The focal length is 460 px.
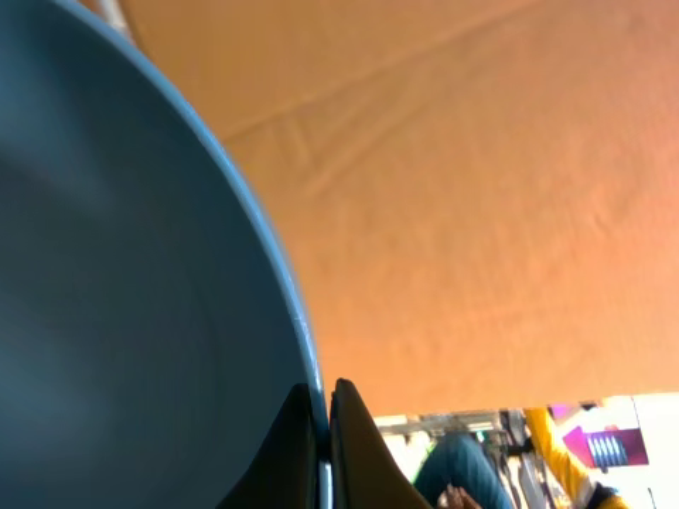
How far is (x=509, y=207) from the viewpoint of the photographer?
0.453 metres

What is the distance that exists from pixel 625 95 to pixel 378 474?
0.437 meters

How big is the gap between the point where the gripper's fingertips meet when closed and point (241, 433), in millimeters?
39

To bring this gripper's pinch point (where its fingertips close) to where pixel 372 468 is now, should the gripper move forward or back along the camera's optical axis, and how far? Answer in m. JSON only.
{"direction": "back", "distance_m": 0.032}

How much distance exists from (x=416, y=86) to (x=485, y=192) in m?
0.122

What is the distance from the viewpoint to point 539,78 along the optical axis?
1.340 feet

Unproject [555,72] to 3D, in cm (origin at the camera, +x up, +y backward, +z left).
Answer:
(15.7, -40.3, -18.5)

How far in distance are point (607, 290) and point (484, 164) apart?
0.169m

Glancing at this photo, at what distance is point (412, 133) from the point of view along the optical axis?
18.10 inches

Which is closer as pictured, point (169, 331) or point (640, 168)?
point (169, 331)

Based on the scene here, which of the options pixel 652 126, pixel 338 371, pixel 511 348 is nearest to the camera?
pixel 652 126

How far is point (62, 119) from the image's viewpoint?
0.112 m

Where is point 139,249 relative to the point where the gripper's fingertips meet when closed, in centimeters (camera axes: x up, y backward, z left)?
(3.6, -2.7, 4.9)

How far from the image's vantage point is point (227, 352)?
121 millimetres

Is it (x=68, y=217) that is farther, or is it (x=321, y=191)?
(x=321, y=191)

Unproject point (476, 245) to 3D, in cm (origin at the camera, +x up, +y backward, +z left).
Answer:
(0.9, -47.6, -13.8)

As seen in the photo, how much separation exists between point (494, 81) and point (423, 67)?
0.215 feet

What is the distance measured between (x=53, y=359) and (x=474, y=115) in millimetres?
402

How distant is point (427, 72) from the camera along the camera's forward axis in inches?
17.17

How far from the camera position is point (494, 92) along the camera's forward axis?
42.3cm

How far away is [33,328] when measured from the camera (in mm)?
137

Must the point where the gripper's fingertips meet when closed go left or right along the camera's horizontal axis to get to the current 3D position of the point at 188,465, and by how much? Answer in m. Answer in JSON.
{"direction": "left", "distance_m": 0.039}

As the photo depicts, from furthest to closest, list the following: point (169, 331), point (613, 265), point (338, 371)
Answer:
point (338, 371), point (613, 265), point (169, 331)

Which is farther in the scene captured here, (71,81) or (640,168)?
(640,168)

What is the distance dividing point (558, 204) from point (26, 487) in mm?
442

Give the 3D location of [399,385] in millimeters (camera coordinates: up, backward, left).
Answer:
(-160, -566, -72)

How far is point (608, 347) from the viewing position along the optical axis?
0.471m
